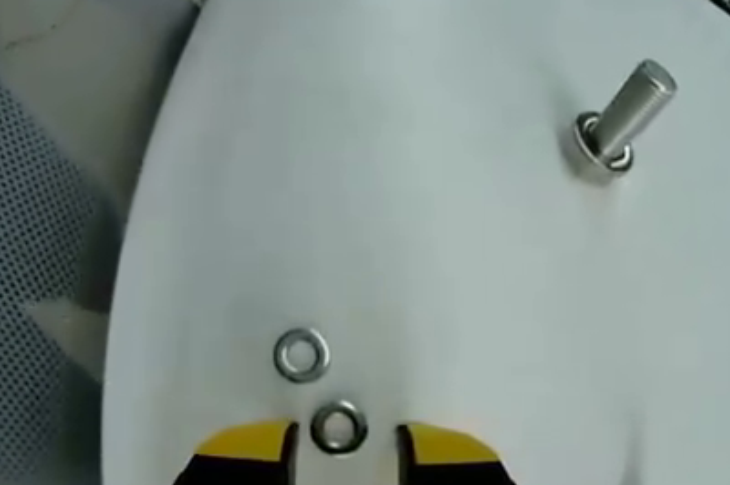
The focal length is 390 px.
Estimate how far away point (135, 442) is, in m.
0.116
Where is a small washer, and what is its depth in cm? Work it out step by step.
Pixel: (300, 336)
Endpoints: (274, 355), (329, 355)
Size in the image = 329 − 274 = 55 px
Real size ≈ 1.8 cm
Distance from the camera = focal length × real size ÷ size in the image = 390 × 1.8 ÷ 55 = 12.8 cm
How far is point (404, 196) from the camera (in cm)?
14.7
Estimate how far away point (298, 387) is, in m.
0.123
